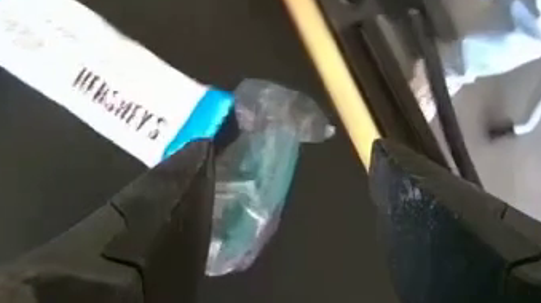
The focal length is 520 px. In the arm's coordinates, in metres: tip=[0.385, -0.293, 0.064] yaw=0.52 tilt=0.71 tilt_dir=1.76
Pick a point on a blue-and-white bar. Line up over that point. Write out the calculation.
Blue-and-white bar: pixel (91, 78)
Spot straight below the gripper: (238, 190)
Error right in the image ≈ -0.046 m
Error up in the image ≈ 0.033 m
Image right, in the arm's axes = (cos(yaw), sin(yaw)) = (cos(0.52), sin(0.52)) = (0.868, 0.497)
Image up, in the arm's axes = (-sin(yaw), cos(yaw)) = (-0.497, 0.868)
Move = error right · image right + error up · image up = -0.046 · (0.868, 0.497) + 0.033 · (-0.497, 0.868) = (-0.056, 0.006) m
New position = tip + move = (0.385, -0.293) + (-0.056, 0.006) = (0.329, -0.287) m
Distance to move = √((-0.056)² + 0.006²) = 0.056 m
Lined up before the move (within 0.02 m)? 0.056 ≥ 0.02, so no
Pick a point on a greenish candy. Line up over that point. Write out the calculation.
Greenish candy: pixel (251, 182)
Spot straight below the gripper: (238, 190)
Error right in the image ≈ 0.004 m
Error up in the image ≈ 0.002 m
Image right, in the arm's axes = (cos(yaw), sin(yaw)) = (cos(0.52), sin(0.52)) = (0.868, 0.497)
Image up, in the arm's axes = (-sin(yaw), cos(yaw)) = (-0.497, 0.868)
Move = error right · image right + error up · image up = 0.004 · (0.868, 0.497) + 0.002 · (-0.497, 0.868) = (0.002, 0.004) m
New position = tip + move = (0.385, -0.293) + (0.002, 0.004) = (0.387, -0.289) m
Distance to move = √(0.002² + 0.004²) = 0.004 m
Lined up before the move (within 0.02 m)? 0.004 < 0.02, so yes
